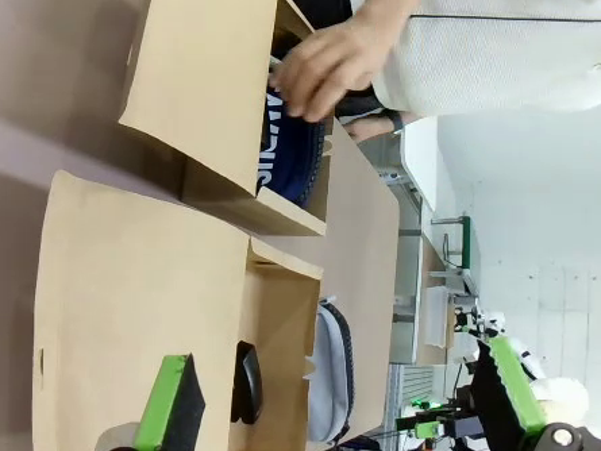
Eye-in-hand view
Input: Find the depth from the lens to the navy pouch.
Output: 22.7in.
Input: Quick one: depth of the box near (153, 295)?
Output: Somewhere near 13.2in.
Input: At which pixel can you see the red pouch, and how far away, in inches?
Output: I can't tell, because I don't see any red pouch.
